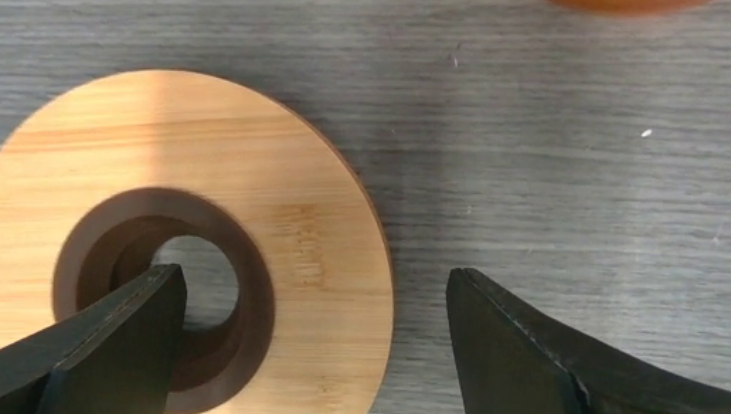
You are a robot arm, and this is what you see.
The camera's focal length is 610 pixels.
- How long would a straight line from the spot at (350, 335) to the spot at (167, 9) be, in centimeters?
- 10.6 cm.
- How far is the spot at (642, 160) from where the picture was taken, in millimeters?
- 168 mm.
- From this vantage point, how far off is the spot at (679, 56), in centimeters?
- 16.4 cm.
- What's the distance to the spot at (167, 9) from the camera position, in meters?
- 0.174 m.
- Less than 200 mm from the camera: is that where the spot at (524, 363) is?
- Yes.
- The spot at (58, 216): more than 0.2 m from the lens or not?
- No.
